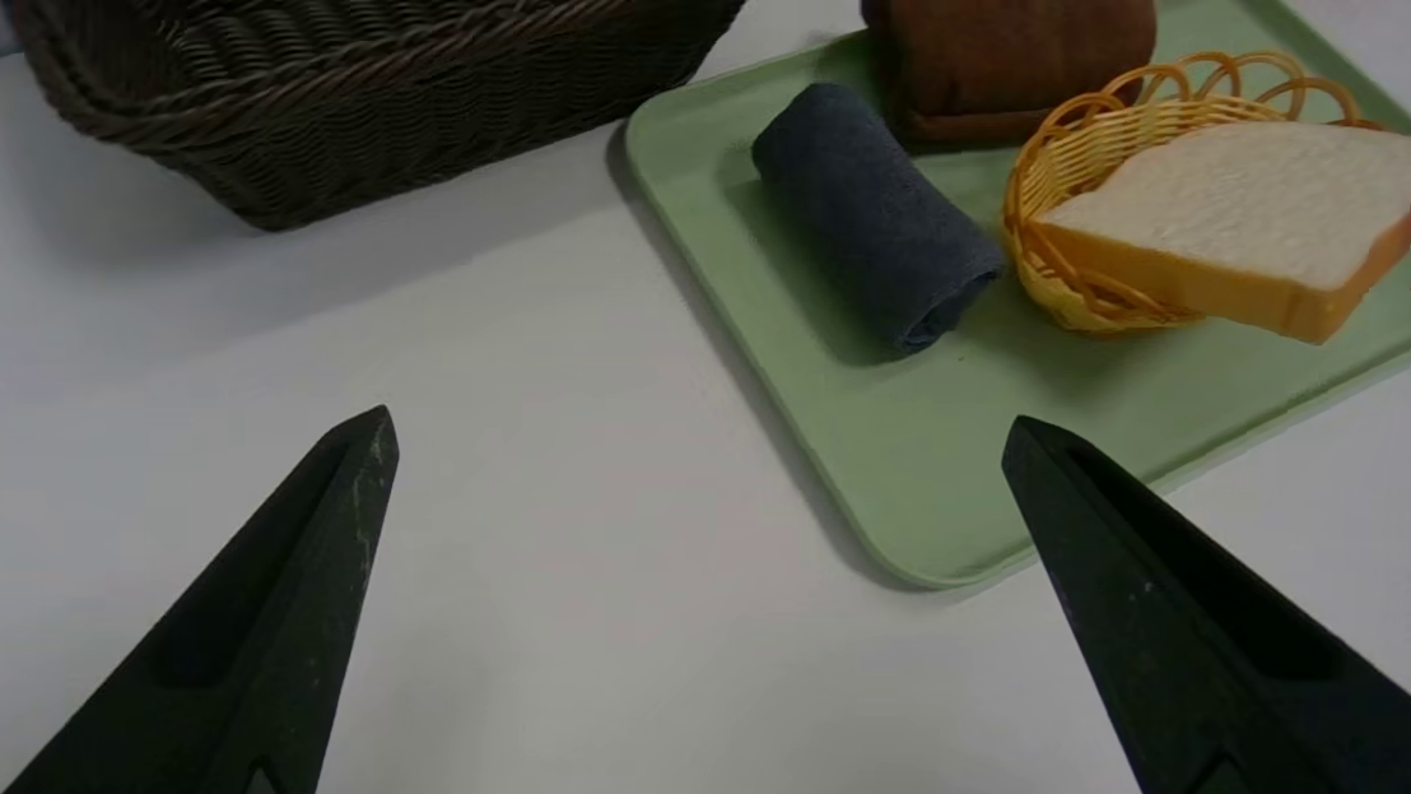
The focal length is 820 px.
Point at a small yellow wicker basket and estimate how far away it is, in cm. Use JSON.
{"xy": [1097, 129], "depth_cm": 34.9}
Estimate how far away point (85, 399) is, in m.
0.332
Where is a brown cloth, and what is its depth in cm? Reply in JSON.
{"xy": [988, 59], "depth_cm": 36.4}
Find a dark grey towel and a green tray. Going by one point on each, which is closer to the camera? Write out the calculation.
Dark grey towel: pixel (909, 256), depth ≈ 31.9 cm
Green tray: pixel (1170, 397), depth ≈ 35.2 cm
Depths: 31.9 < 35.2
Answer: dark grey towel
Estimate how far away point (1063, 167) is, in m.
0.346
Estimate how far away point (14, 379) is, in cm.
33.5
